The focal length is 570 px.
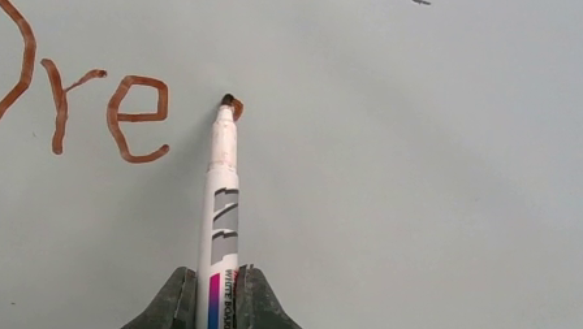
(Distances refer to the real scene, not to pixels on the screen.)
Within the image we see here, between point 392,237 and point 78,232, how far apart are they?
4.88 inches

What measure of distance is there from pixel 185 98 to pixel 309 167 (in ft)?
0.168

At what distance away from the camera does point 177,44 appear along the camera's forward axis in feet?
0.582

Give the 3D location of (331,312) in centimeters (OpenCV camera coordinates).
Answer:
(1.7, 6.7, 25.0)

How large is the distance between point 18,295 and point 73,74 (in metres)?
0.105

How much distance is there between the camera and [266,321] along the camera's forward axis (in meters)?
0.102

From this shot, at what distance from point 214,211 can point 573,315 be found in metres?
0.205

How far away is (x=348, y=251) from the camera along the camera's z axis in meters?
0.231

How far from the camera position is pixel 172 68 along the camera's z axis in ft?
0.593

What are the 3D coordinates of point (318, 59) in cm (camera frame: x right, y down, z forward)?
(0.8, -3.3, 18.6)

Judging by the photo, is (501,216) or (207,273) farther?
(501,216)

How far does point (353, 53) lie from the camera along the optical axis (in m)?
0.186

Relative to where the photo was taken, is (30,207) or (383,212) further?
(383,212)

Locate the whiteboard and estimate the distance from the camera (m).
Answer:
(474,156), 0.214 m

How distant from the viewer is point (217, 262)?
139mm

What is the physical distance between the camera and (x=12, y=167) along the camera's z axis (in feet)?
0.631

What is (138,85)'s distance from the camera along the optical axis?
18.3cm

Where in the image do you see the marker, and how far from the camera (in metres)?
(221, 223), 0.148 metres

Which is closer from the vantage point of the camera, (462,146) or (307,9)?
(307,9)
